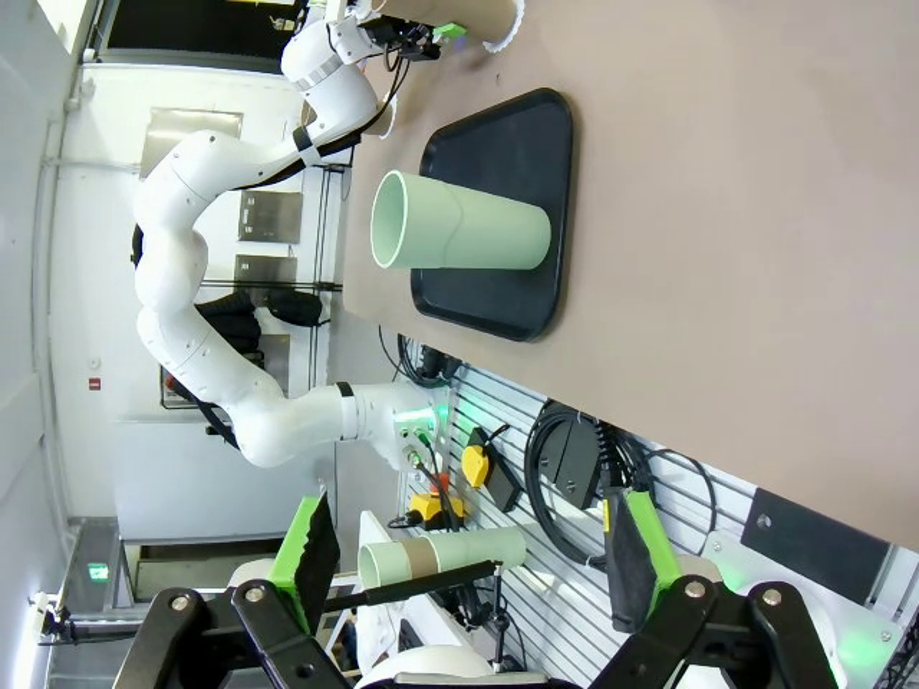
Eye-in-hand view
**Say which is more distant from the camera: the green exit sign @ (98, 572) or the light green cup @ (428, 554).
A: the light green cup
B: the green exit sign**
B

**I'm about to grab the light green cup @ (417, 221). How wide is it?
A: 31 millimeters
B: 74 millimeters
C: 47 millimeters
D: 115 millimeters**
B

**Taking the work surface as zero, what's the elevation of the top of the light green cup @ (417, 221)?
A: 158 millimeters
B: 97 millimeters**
A

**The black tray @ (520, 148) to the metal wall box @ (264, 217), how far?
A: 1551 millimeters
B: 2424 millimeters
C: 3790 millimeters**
C

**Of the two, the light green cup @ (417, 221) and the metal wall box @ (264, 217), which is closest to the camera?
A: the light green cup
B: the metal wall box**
A

